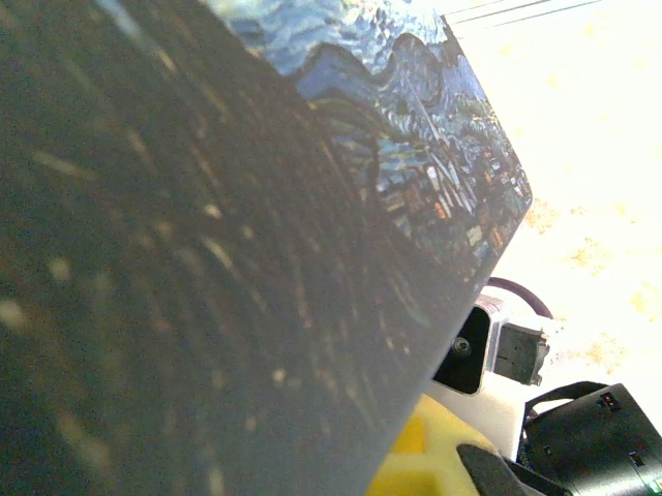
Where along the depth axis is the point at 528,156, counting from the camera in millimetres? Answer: Approx. 641 millimeters
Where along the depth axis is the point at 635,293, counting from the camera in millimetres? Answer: Approx. 578 millimeters
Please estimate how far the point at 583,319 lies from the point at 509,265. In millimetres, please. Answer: Approx. 128 millimeters
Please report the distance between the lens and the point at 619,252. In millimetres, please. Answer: Approx. 590 millimeters
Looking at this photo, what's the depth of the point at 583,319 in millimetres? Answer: Approx. 592 millimeters
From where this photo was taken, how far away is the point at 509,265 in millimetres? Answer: Approx. 630 millimeters
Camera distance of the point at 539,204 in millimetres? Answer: Approx. 629 millimeters
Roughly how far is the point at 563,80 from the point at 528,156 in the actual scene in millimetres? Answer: Approx. 134 millimeters
